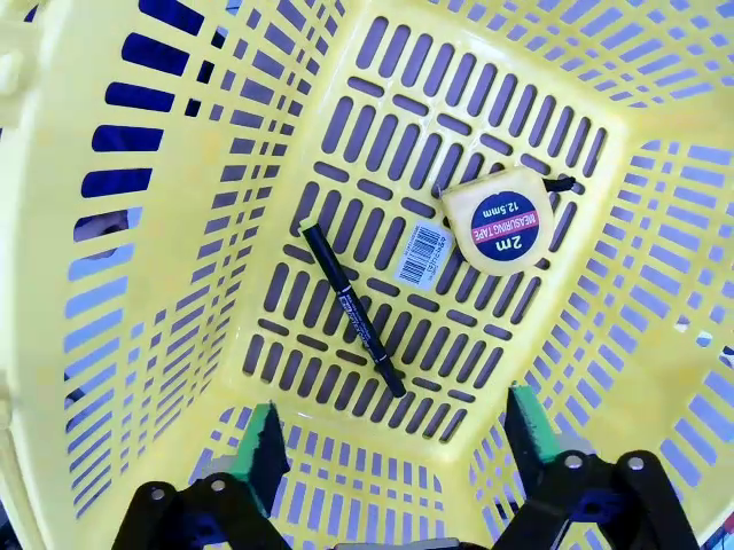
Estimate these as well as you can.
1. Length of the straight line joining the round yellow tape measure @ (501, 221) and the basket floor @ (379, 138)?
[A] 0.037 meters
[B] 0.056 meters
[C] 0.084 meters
C
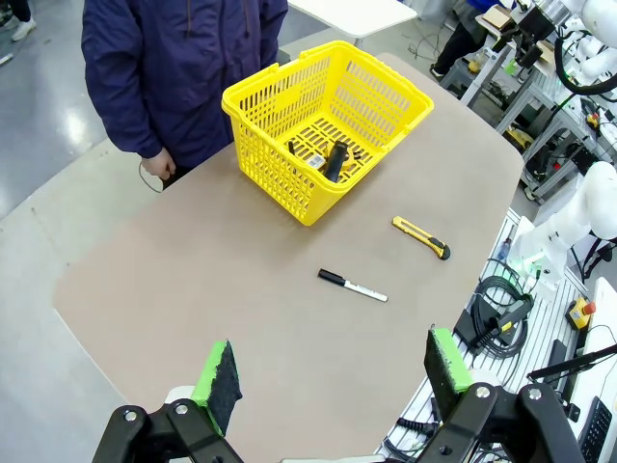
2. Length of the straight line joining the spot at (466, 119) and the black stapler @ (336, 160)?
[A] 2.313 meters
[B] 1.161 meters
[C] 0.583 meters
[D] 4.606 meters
C
